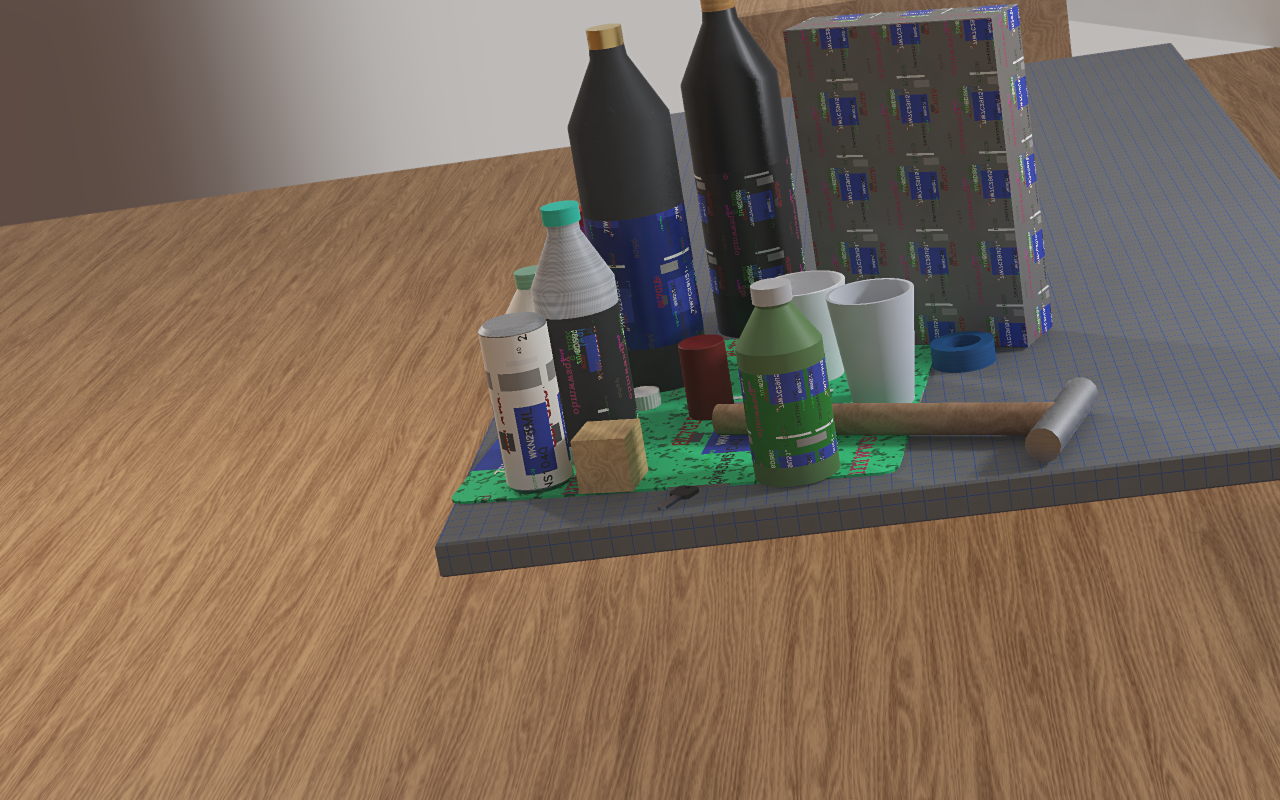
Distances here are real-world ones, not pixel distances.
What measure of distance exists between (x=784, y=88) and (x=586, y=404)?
5.186 ft

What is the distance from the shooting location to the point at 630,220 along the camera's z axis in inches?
74.67

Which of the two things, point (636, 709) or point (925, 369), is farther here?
point (636, 709)

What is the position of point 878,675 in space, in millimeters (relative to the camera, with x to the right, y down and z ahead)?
(303, 350, 2864)

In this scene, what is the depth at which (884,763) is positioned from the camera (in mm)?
2640

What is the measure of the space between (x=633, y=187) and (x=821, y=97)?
18.1 centimetres

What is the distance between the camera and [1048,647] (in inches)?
112.68

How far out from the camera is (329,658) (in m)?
3.198

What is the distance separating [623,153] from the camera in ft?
6.165

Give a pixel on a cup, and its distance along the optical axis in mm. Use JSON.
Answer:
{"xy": [876, 338], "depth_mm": 1777}

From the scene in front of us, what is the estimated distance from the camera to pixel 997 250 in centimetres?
188.2

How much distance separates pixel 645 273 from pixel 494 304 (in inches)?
118.40

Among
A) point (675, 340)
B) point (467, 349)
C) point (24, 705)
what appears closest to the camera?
point (675, 340)

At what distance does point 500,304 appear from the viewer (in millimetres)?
4891

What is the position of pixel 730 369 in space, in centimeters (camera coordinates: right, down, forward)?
(7.9, -2.7, 197.4)

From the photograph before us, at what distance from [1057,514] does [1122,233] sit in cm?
113.4

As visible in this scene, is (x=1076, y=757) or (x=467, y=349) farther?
(x=467, y=349)

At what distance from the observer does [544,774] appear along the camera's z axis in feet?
9.029
